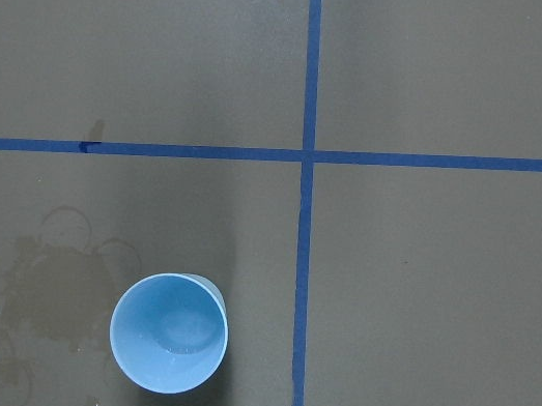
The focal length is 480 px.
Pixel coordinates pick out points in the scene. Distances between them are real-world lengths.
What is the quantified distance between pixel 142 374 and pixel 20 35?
0.988ft

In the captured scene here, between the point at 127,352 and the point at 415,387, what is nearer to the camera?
the point at 127,352

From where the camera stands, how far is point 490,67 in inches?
15.64

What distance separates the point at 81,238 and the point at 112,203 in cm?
3.9

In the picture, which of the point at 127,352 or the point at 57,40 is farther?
the point at 57,40

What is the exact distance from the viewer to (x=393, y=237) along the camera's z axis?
394 mm

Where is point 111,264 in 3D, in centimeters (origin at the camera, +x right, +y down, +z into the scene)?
(-13.3, 5.1, 39.5)

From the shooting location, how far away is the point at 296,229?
39.4 centimetres

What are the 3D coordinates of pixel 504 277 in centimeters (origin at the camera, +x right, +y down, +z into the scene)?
(18.6, 5.9, 39.2)

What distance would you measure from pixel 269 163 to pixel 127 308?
159mm

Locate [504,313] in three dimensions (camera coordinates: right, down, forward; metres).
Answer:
(0.186, 0.088, 0.392)

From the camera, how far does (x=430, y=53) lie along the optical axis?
398 mm

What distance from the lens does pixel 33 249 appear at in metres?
0.394

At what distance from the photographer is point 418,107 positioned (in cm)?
39.7

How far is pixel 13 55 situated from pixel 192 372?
303 mm

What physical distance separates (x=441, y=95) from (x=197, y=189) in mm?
216

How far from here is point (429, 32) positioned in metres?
0.398

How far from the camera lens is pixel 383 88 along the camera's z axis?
0.397 meters

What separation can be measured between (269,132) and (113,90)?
0.451 ft

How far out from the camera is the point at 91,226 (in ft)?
1.296
